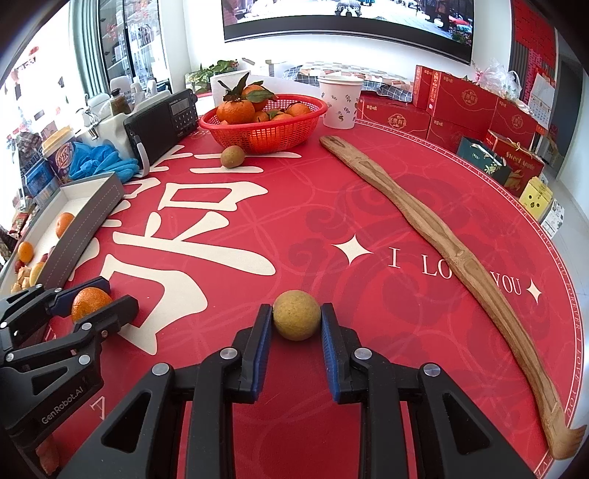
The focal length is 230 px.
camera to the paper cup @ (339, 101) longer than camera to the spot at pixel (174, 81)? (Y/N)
N

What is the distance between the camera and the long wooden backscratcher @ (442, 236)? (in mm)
158 millimetres

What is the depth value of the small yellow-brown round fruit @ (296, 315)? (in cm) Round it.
11 centimetres

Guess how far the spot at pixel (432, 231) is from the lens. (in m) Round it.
0.16 metres

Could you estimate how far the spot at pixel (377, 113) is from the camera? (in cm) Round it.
104 centimetres

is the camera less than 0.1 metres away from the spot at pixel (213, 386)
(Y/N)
Y

